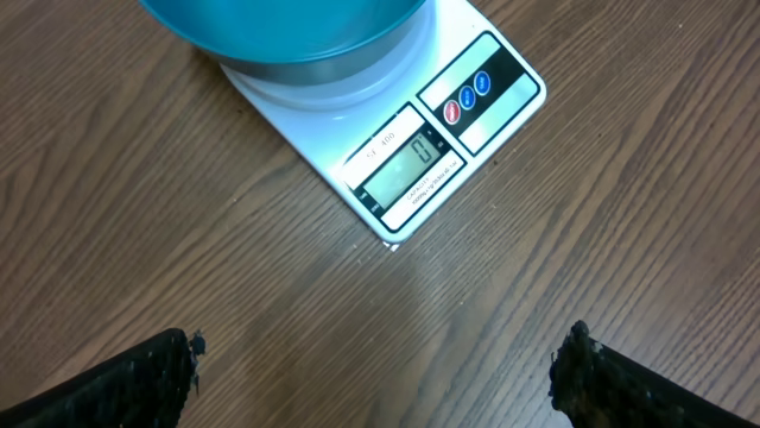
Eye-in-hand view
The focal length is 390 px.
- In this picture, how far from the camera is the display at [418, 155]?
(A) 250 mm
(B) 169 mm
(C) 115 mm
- A
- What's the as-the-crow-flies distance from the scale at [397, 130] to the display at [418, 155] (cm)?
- 2.1 cm
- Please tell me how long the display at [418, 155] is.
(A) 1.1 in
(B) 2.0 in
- B
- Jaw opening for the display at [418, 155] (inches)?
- 0.8 in
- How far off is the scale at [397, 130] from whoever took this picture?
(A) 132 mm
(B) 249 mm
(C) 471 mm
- B
